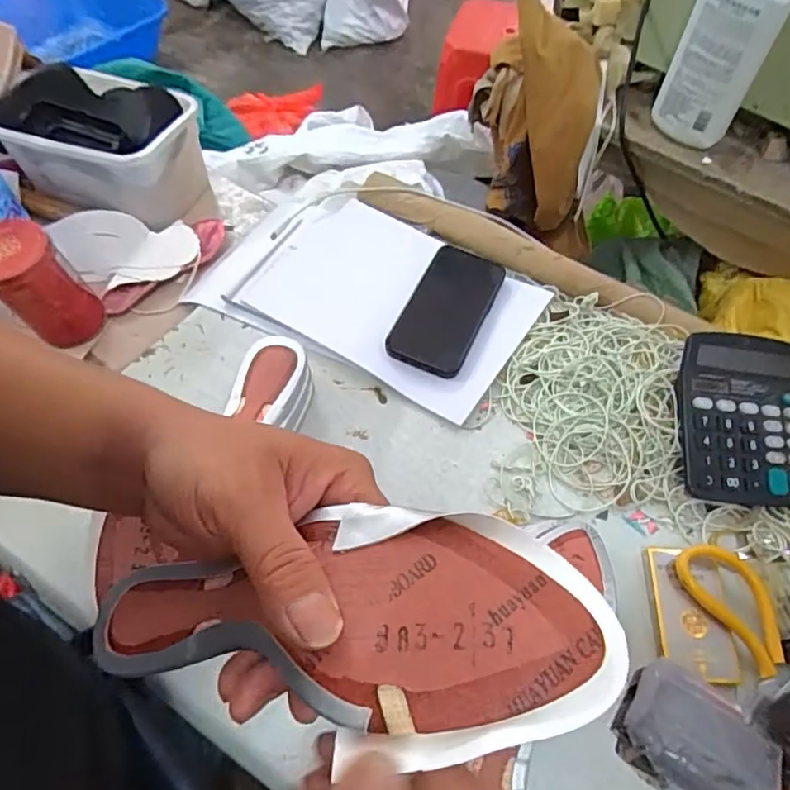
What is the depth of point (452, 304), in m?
0.57
